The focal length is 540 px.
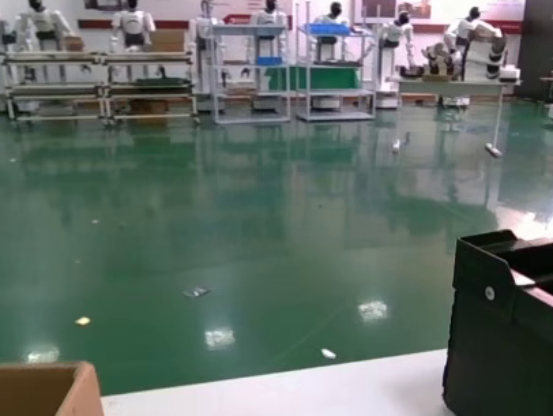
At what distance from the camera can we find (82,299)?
7.217 ft

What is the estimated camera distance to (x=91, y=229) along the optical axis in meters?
2.97

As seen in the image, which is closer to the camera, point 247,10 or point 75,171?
point 75,171

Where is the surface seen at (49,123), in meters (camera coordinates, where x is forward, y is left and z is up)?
(6.168, 2.550, 0.944)

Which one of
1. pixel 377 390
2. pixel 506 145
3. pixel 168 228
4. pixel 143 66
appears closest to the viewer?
pixel 377 390

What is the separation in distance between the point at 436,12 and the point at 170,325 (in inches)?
250.08

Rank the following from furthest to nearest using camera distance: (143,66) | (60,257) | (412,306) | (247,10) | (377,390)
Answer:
(247,10) > (143,66) > (60,257) > (412,306) > (377,390)

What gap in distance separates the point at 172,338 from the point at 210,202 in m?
1.58

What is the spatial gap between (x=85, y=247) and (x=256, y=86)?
3.73m

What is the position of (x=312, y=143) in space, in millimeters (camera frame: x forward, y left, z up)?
(5062, -343, 594)

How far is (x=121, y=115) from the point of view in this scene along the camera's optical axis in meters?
6.17

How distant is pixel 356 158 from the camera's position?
4.55m

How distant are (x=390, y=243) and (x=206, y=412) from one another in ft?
7.86

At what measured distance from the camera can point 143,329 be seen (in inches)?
78.13

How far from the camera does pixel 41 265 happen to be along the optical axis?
2.53 metres

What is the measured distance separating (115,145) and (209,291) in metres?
3.18

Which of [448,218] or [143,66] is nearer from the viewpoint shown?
[448,218]

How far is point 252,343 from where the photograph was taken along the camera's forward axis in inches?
74.37

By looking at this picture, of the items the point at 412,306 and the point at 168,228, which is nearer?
the point at 412,306

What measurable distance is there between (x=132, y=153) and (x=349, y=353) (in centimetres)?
340.1

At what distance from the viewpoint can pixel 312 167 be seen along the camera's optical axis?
4.29 m

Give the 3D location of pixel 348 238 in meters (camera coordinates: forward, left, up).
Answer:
(2.851, -0.384, -0.163)

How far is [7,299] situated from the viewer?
2.20m
